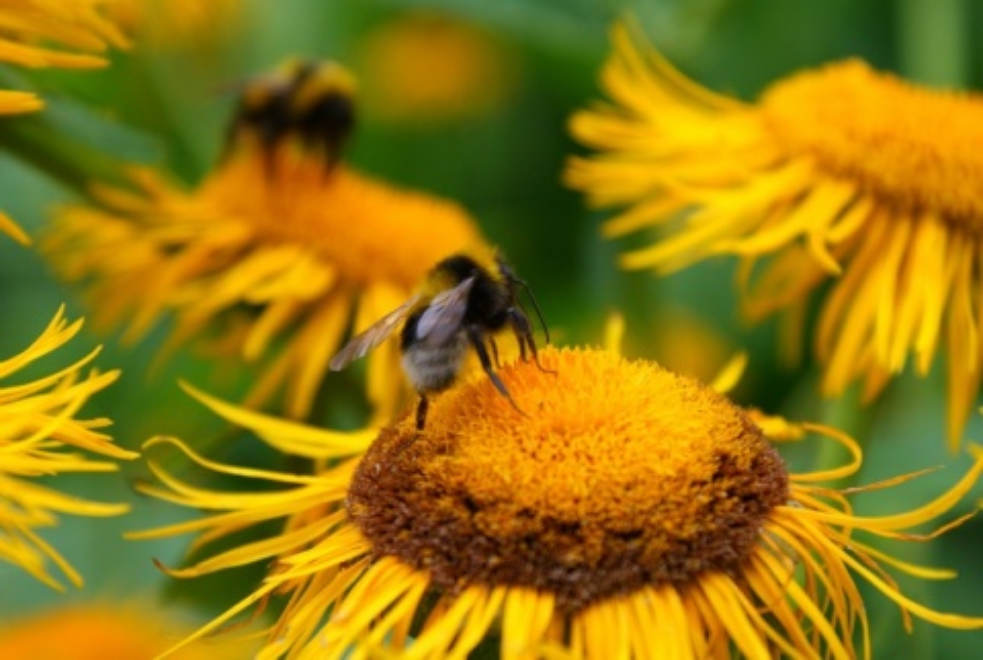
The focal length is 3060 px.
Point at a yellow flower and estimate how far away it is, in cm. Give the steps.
Pixel: (267, 242)
Edges: (54, 259), (476, 230)
Apparent size = √((476 - 54)² + (259 - 230)²) = 423 px
Physical size ≈ 5.0 cm
Depth = focal length · physical size / apparent size = 3060 · 5.0 / 423 = 36.2 cm
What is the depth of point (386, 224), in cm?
36.3
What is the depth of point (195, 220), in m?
0.362
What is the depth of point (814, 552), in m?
0.271
